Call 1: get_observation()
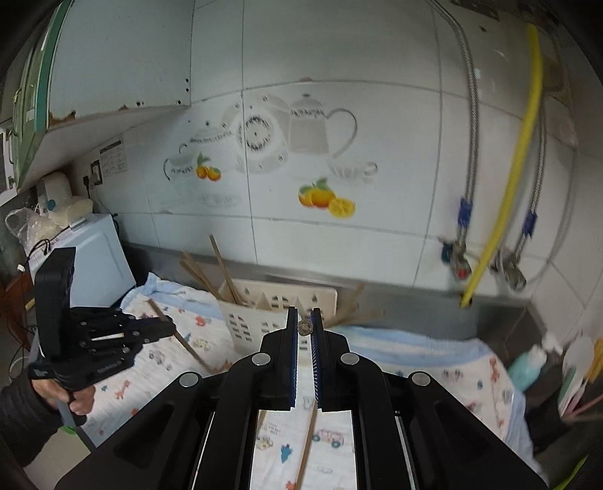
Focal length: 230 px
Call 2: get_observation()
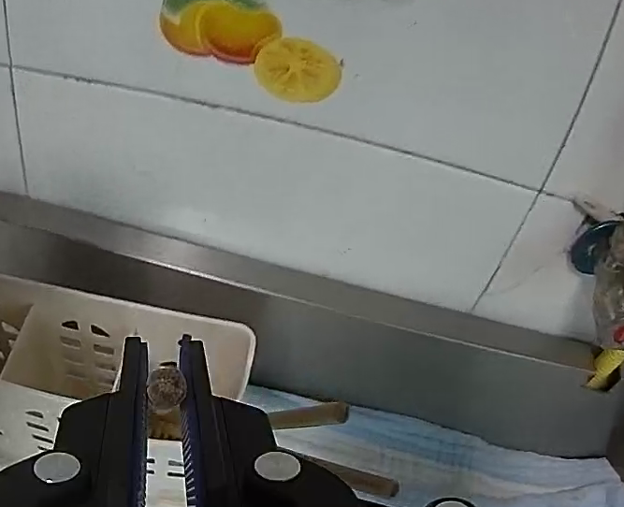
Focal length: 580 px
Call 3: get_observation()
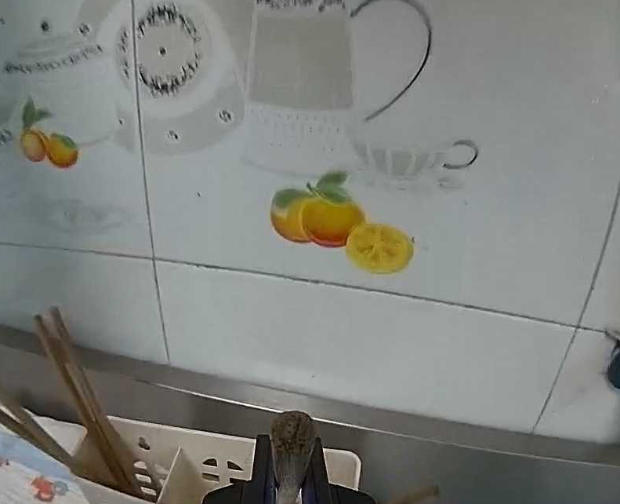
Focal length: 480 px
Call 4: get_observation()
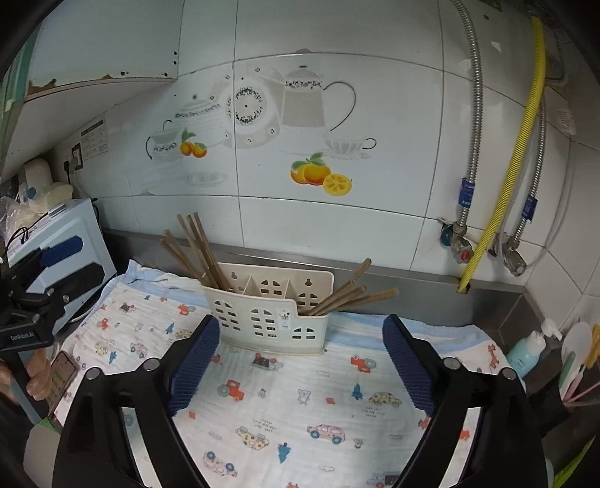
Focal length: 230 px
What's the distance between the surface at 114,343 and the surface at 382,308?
They're about 574 millimeters apart.
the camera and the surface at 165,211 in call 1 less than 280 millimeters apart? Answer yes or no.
no
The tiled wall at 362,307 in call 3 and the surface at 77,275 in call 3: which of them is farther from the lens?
It would be the surface at 77,275 in call 3.
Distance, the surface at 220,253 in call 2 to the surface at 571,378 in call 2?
My estimate is 277 millimeters.
